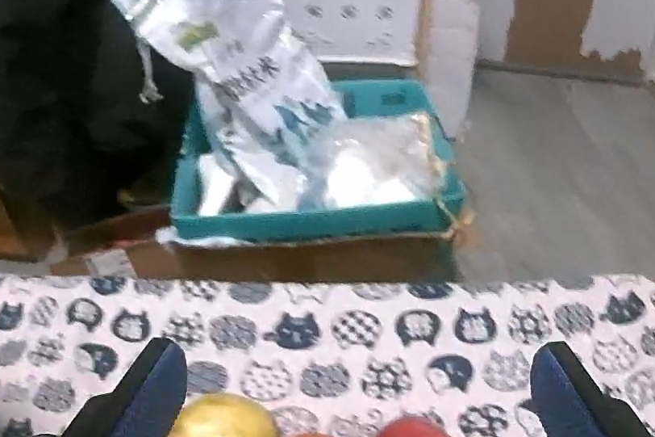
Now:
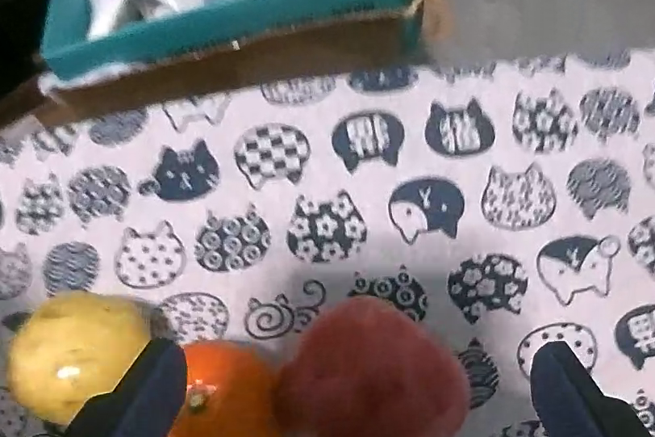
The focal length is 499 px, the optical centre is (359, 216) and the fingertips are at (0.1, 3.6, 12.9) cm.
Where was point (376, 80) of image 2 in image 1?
[426, 290]
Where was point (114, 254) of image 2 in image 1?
[240, 374]
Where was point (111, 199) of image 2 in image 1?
[242, 338]
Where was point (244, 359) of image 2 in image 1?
out of view
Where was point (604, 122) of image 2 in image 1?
[569, 325]
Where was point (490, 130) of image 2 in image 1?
[494, 328]
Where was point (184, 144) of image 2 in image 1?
[298, 313]
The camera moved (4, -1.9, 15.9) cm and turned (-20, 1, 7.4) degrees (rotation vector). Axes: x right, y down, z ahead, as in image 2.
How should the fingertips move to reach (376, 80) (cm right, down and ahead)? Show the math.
Same point in image 1: (426, 290)
Lens distortion: small
Without the rotation = (426, 290) rotated by (20, -1, -7.4) degrees = (416, 106)
Shift in x = 416 - 376 = 40 px
Pixels from centre = 416 - 359 = 57 px
Depth = (focal length * move right - pixels from centre * move ahead) / shift = (499 * 4 - 57 * 15.9) / 40 = (1996 - 906.3) / 40 = 1089.7 / 40 = 27.2 cm
Right of the camera ≈ 0.9 cm
Down from the camera ≈ -7.6 cm
Offset = (right, down, depth) - fingertips = (0.9, -7.6, 27.2) - (0.1, 3.6, 12.9) = (0.8, -11.2, 14.3) cm
Is that point where the fingertips would close? no
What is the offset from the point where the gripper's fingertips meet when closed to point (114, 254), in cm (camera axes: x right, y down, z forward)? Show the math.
Same point in image 1: (240, 374)
Lens distortion: too large to triangulate
Depth by eye ≈ 25.4 cm
Right of the camera ≈ -13.6 cm
Down from the camera ≈ 2.1 cm
Offset = (right, down, depth) - fingertips = (-13.6, 2.1, 25.4) - (0.1, 3.6, 12.9) = (-13.7, -1.5, 12.5) cm
Is that point where the fingertips would close? no
